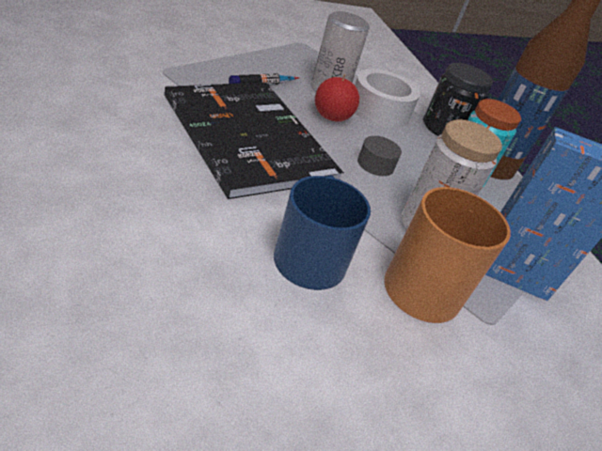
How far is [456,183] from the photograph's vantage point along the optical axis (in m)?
0.549

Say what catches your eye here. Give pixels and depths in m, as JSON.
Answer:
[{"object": "book", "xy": [248, 137], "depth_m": 0.670}, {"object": "mug", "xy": [441, 260], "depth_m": 0.467}]

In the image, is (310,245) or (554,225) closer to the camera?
(310,245)

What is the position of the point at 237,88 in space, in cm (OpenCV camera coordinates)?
(-9.5, -20.5, 76.1)

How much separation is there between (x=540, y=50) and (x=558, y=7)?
3922 mm

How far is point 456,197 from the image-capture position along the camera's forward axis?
0.518m

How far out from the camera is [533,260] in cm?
56.0

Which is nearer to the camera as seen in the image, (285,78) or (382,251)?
(382,251)

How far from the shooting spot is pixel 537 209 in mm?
524

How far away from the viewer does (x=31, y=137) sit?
1.960 feet

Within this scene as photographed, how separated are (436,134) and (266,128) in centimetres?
29.5

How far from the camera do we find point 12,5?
2.736 feet

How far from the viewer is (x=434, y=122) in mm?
813

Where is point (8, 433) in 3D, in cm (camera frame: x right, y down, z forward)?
(-20.5, 14.6, 35.6)

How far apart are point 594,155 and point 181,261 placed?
411 millimetres

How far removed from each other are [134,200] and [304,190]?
18.9 cm

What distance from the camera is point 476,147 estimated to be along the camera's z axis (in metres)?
0.527
